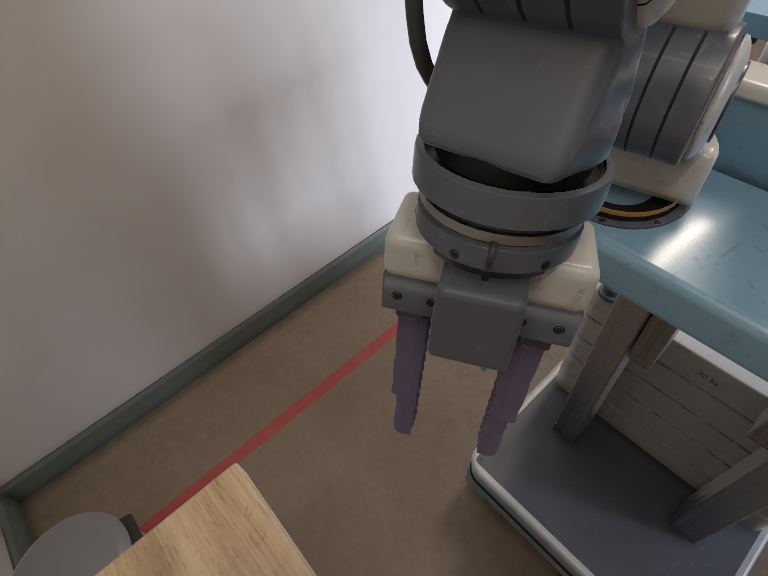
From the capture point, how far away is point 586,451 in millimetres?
1142

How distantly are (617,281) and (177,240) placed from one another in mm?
1163

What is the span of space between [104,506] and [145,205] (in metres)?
0.902

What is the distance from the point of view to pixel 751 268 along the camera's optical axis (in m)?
0.389

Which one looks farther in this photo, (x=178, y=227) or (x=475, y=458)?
(x=178, y=227)

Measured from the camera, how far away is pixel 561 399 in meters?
1.231

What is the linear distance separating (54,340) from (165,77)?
28.39 inches

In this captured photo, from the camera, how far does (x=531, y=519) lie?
41.70 inches

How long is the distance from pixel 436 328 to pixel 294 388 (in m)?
1.464

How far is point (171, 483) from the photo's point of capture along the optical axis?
1.401 m

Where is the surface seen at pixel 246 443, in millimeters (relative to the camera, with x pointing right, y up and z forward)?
(-429, -485, 1460)

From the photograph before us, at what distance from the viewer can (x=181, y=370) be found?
1548 millimetres

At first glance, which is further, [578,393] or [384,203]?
[384,203]

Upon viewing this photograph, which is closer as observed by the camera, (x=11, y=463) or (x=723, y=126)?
(x=723, y=126)

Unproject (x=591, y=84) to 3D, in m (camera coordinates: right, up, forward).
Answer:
(0.056, 0.055, 0.126)

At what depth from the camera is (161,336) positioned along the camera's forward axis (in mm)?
1430

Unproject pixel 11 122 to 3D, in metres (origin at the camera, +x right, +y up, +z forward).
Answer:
(-0.714, 0.317, 0.897)

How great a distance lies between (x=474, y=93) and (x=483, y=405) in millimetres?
1426

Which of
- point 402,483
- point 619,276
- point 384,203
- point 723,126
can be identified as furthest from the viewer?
point 384,203

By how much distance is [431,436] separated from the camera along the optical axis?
1424 millimetres

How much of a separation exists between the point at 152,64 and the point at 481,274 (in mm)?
1098

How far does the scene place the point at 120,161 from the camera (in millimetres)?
1070

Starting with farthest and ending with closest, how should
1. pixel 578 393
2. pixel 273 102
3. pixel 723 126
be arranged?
pixel 273 102 → pixel 578 393 → pixel 723 126
